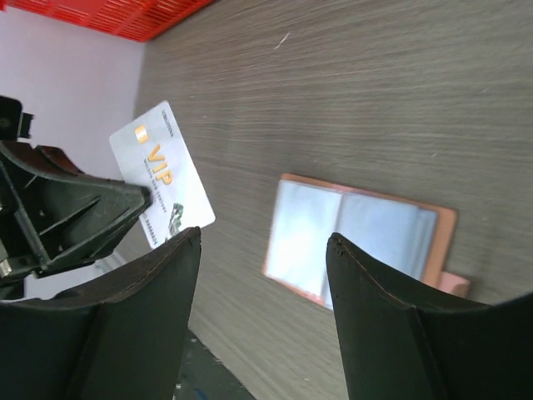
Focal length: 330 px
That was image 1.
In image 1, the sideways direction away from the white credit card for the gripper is right.
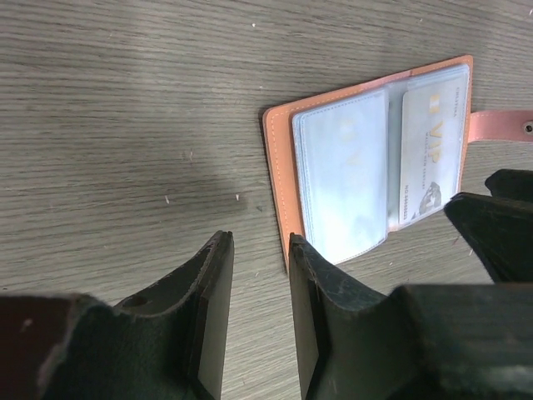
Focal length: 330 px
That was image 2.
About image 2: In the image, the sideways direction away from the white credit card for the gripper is left.
